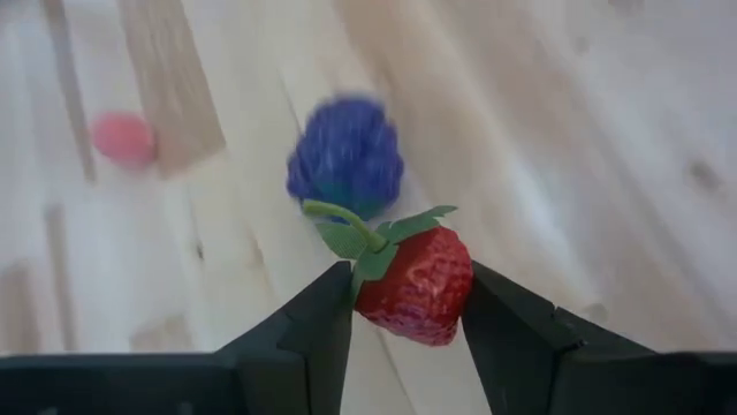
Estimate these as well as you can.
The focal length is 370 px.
<question>What's the depth of the strawberry near (417, 283) in this frame (cm)?</question>
<answer>9.1</answer>
<question>What's the depth of the surface at (715, 279) in this frame (cm)?</question>
<answer>14.2</answer>
<question>What's the depth of the surface at (265, 96) in this frame (cm)?</question>
<answer>21.1</answer>
